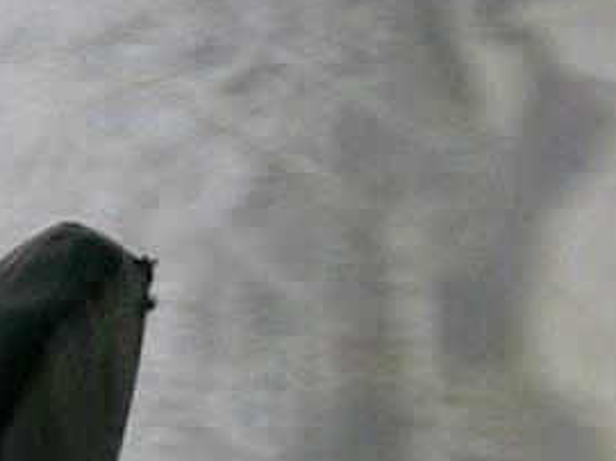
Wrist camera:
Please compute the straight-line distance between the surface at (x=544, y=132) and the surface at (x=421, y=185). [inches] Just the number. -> 6.0
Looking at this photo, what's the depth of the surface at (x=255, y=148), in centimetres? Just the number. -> 72.6
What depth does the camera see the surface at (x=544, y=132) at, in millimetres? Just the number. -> 555
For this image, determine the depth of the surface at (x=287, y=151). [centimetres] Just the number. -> 72.3
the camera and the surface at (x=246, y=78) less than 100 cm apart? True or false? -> True
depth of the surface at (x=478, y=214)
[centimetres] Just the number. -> 66.8
